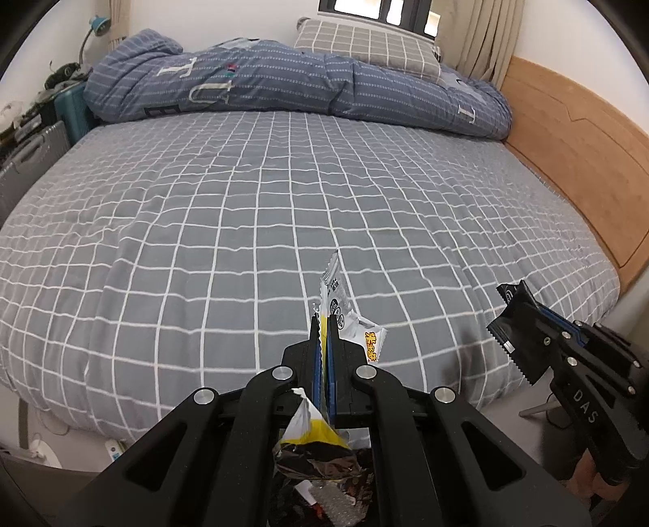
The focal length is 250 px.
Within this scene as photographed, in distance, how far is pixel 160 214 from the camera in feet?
0.966

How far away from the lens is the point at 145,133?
1.762 feet

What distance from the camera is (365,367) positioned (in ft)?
0.269

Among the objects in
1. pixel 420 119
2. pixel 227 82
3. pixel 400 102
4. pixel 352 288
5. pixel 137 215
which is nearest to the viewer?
pixel 352 288

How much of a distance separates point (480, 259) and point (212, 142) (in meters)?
0.596

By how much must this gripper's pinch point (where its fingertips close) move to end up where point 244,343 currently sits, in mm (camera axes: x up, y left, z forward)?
(-32, 67, 71)

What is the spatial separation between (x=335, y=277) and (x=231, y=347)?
12.2 centimetres

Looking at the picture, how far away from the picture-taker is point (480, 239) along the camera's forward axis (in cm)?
36.7

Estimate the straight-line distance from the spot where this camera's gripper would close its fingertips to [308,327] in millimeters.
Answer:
94

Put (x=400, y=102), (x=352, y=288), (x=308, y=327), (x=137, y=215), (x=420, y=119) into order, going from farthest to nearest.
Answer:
(x=420, y=119) → (x=400, y=102) → (x=137, y=215) → (x=352, y=288) → (x=308, y=327)

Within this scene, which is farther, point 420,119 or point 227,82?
point 420,119

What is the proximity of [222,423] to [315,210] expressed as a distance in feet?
1.014

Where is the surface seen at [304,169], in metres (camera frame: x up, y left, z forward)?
(0.173, 0.031, 0.421)

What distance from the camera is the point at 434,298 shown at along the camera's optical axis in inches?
10.26

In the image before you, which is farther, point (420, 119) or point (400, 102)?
point (420, 119)

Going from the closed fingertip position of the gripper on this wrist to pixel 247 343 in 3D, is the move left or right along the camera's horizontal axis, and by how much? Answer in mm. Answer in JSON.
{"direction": "left", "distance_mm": 65}

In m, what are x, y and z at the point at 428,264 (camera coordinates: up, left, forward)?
(0.003, -0.135, 0.300)

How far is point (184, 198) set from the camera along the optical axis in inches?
12.79

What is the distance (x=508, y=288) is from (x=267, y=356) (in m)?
0.206

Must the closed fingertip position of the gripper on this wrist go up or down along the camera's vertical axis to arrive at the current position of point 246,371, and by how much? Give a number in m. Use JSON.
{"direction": "down", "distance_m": 0.052}

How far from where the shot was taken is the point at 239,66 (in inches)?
22.36

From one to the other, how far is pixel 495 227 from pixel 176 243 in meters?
0.539

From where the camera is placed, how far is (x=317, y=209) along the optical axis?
13.60 inches

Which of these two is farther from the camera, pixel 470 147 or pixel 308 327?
pixel 470 147

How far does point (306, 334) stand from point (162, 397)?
0.470 feet

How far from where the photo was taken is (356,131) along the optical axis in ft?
2.175

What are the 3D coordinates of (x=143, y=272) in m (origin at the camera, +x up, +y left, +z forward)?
(-0.006, 0.197, 0.224)
